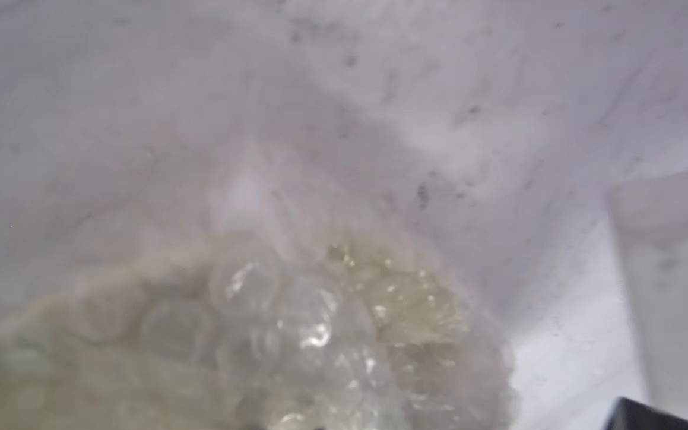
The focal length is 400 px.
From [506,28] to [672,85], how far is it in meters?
0.071

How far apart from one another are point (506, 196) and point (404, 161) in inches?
1.61

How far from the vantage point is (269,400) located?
0.096m

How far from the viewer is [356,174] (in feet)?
0.312

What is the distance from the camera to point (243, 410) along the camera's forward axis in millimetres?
95

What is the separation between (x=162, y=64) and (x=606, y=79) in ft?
0.371

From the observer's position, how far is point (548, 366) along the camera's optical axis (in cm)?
20.6

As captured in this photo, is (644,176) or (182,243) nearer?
(182,243)

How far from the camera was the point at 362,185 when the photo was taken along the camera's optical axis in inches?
3.82

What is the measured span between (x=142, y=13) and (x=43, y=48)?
0.016 metres

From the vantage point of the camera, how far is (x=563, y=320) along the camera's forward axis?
7.27 inches

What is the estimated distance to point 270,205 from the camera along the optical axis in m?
0.088

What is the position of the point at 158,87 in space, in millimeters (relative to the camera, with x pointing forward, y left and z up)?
(66, 33, 21)

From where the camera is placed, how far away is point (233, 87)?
0.073 metres

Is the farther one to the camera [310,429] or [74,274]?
[310,429]

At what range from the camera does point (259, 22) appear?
7.0cm

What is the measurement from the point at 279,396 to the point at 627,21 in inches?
4.86

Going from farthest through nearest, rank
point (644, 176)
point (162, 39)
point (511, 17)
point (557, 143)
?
point (644, 176), point (557, 143), point (511, 17), point (162, 39)

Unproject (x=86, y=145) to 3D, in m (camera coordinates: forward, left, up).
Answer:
(0.065, 0.045, 0.011)

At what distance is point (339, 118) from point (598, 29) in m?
0.070

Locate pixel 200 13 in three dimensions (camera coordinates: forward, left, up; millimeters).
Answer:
(65, 24, 31)

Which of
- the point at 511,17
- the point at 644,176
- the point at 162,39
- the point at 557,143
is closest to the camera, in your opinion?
the point at 162,39
